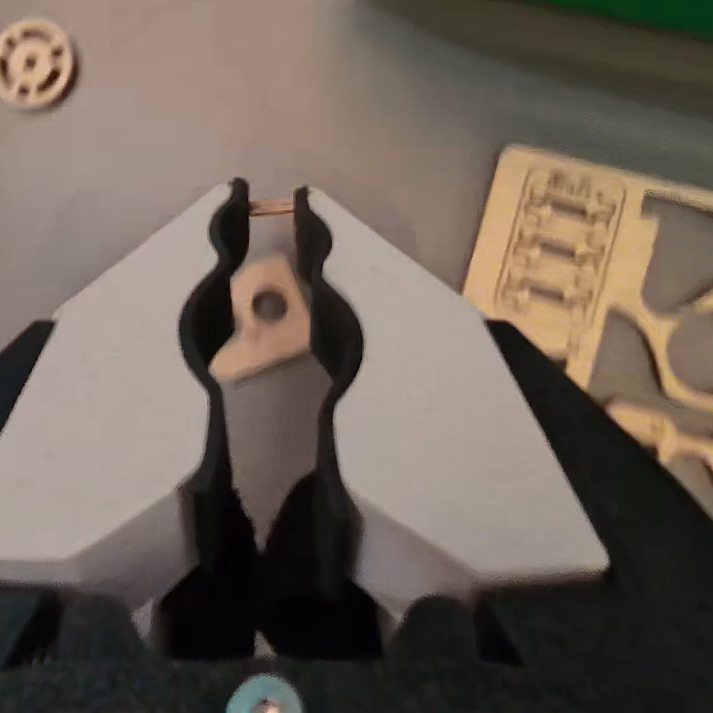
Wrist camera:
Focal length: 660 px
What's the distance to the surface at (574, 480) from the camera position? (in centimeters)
7.8

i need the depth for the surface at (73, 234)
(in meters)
0.171

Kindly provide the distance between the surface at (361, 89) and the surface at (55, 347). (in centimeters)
11.5

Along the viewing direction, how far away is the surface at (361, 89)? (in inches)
6.6

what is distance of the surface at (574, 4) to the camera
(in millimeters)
159

